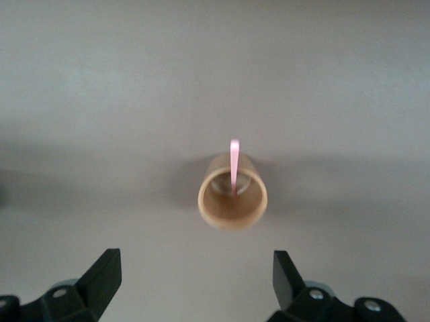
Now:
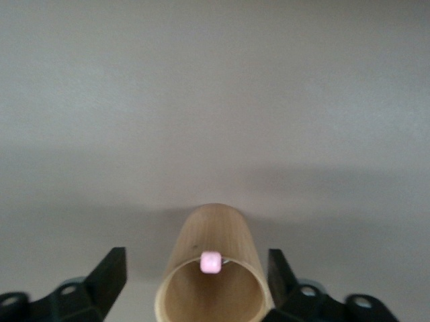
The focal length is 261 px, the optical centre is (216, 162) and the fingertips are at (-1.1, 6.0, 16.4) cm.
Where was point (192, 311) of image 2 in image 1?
[219, 212]
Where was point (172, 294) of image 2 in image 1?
[206, 199]
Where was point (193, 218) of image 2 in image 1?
[217, 159]
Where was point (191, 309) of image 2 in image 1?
[218, 211]
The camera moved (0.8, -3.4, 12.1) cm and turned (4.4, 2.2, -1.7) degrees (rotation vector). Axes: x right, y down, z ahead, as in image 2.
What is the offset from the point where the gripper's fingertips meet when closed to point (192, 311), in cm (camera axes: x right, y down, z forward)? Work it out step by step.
Match in image 1: (219, 212)
Lens distortion: small
Corrected for the turn = (219, 212) rotated by (-4.4, -2.2, 1.7) degrees = (207, 233)
Parallax in y = 233 - 311 = -78 px
Pixels from centre = 233 - 162 = 71 px
Depth = (focal length * move down - pixels from centre * move ahead) / parallax = (261 * (-3.4) - 71 * 12.1) / (-78) = (-887.4 - 859.1) / (-78) = -1746.5 / (-78) = 22.4 cm
Right of the camera: about -2.1 cm
Down from the camera: about 13.0 cm
From the fingertips = (right, down, depth) - fingertips = (-2.1, 13.0, 22.4) - (-1.1, 6.0, 16.4) = (-1.0, 7.0, 6.0) cm
Is that point where the fingertips would close? no
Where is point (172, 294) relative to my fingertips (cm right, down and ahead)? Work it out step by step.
Match in image 1: (206, 199)
Lens distortion: small
Corrected for the turn = (206, 199) rotated by (-4.4, -2.2, 1.7) degrees = (194, 219)
Parallax in y = 219 - 294 = -75 px
Pixels from centre = 219 - 162 = 57 px
Depth = (focal length * move down - pixels from centre * move ahead) / parallax = (261 * (-3.4) - 57 * 12.1) / (-75) = (-887.4 - 689.7) / (-75) = -1577.1 / (-75) = 21.0 cm
Right of the camera: about -3.6 cm
Down from the camera: about 10.8 cm
From the fingertips = (right, down, depth) - fingertips = (-3.6, 10.8, 21.0) - (-1.1, 6.0, 16.4) = (-2.5, 4.8, 4.6) cm
Is that point where the fingertips would close? no
